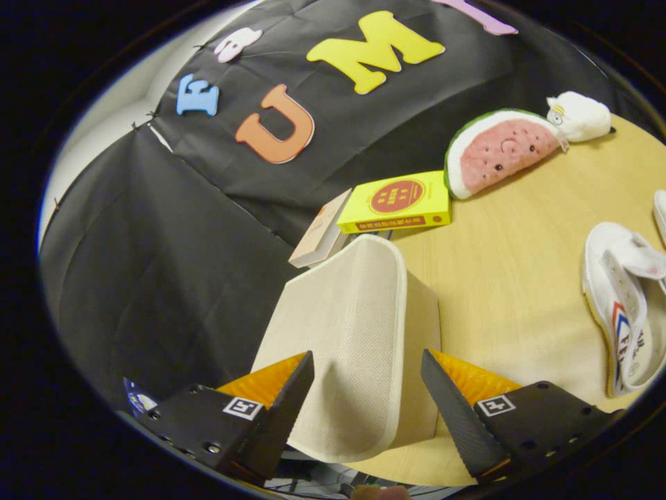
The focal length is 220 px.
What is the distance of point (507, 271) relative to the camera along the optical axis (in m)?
0.242

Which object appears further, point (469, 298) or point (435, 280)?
point (435, 280)

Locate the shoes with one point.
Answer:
(629, 305)

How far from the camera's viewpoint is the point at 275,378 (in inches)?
4.12

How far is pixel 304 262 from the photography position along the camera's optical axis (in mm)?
651

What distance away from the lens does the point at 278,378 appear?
0.104 m

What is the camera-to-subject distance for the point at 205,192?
934 mm

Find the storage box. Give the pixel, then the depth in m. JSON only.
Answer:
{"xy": [352, 333], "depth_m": 0.162}

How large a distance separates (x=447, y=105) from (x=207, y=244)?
1.087 m

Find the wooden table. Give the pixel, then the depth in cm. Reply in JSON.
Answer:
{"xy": [512, 278], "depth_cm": 22.8}

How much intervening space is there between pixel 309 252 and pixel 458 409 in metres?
0.549

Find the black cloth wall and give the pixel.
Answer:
[151,278]

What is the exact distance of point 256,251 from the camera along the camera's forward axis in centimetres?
100.6

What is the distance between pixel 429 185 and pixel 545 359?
46.0cm

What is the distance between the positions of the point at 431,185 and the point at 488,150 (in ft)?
0.573

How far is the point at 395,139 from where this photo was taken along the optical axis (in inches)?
24.21

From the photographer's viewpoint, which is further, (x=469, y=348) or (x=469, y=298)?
(x=469, y=298)

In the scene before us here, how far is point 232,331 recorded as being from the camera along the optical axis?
82.8 cm

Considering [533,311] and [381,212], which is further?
[381,212]

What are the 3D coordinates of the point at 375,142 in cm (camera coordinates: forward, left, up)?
(64.6, -12.4, 40.5)

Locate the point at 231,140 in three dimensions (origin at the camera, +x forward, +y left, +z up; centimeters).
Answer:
(80.7, 48.2, 55.0)
